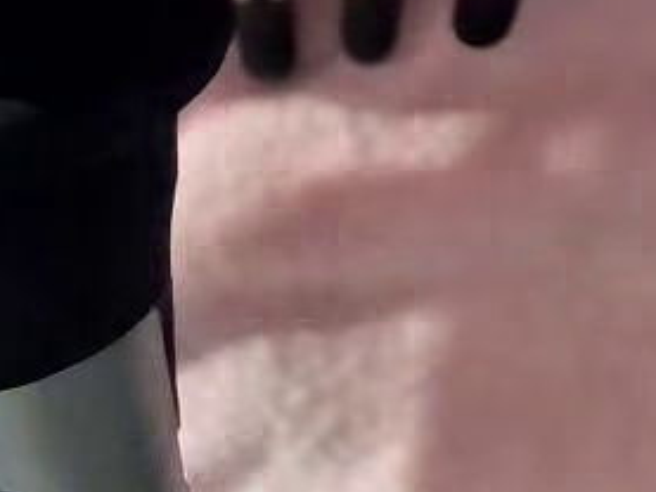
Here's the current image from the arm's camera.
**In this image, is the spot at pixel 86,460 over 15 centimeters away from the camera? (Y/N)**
N

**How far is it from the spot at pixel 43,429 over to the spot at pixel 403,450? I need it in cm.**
Straight line: 17.4 centimeters.

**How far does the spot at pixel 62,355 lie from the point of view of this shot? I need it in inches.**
Approximately 3.2 inches.

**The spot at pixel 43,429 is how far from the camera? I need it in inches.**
I'd say 3.3 inches.

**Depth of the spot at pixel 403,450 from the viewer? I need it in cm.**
24.3 centimeters, roughly.

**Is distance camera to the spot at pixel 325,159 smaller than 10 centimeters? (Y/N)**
N

